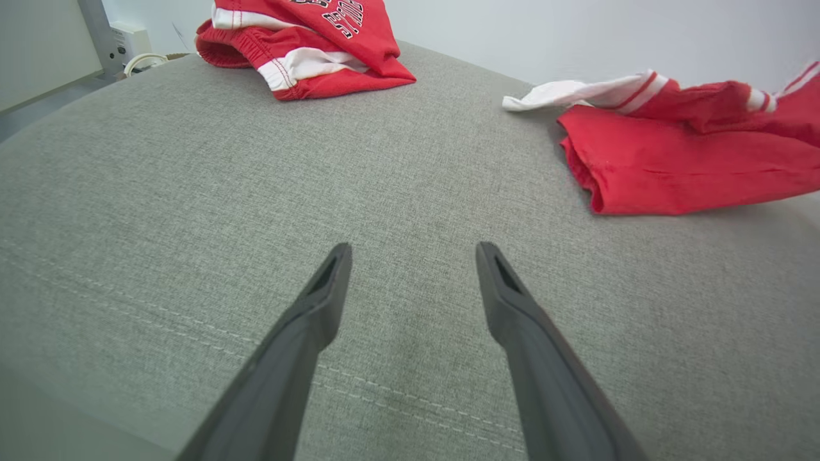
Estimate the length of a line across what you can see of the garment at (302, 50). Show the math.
Physical size: about 17.0 cm
Opposite edges: (198, 50), (398, 50)
Size in pixels = 398 - 198 = 200 px
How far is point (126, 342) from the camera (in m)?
0.15
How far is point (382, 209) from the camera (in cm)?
18.5
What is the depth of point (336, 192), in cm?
18.6
